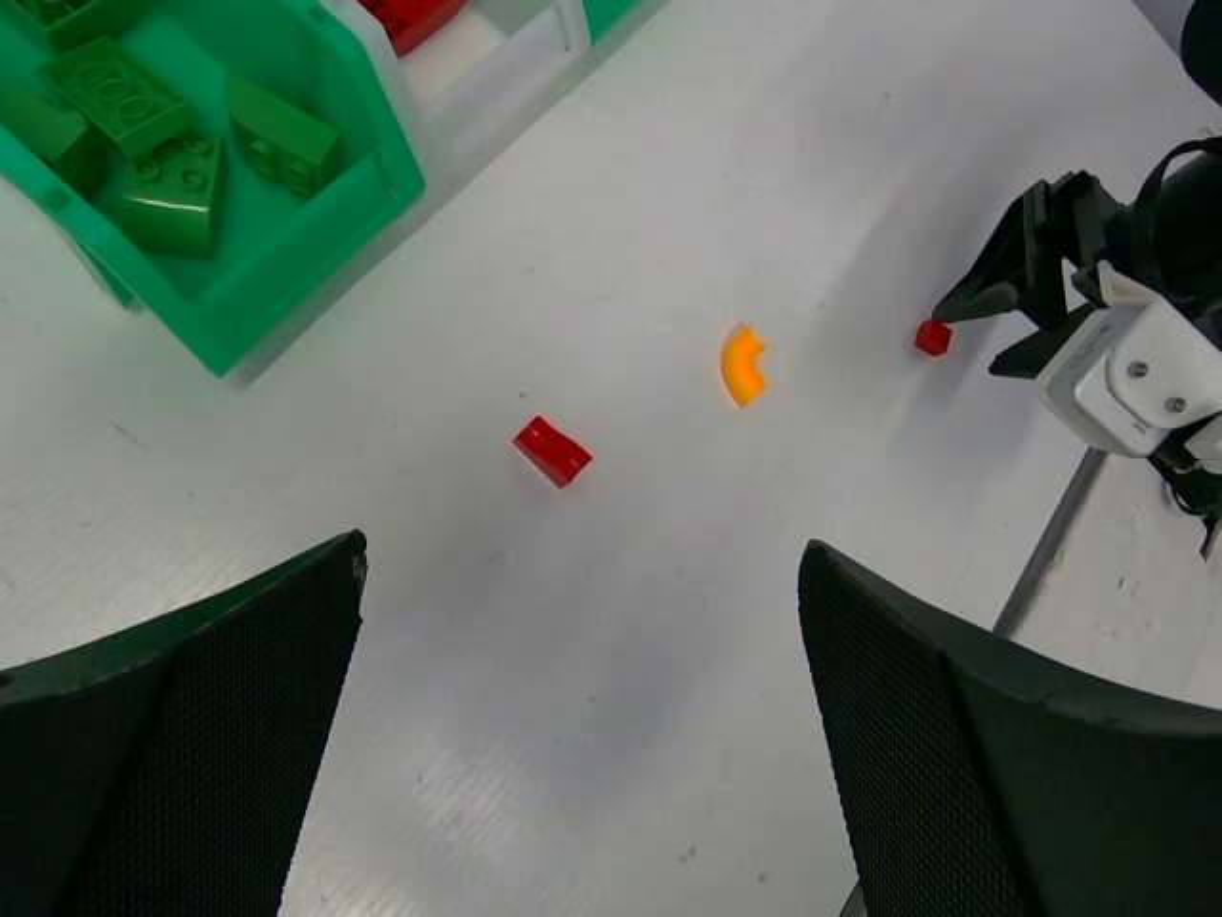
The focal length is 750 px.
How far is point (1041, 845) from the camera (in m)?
0.066
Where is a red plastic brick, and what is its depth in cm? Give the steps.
Position in the image: (558, 457)
Endpoints: (527, 425), (577, 475)
Apparent size = √((577 − 527)² + (475 − 425)²) = 71 px
Real size ≈ 3.3 cm
Depth = focal length × real size ÷ apparent size = 750 × 3.3 ÷ 71 = 34.9 cm
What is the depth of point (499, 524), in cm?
33.7
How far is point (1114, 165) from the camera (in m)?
0.539
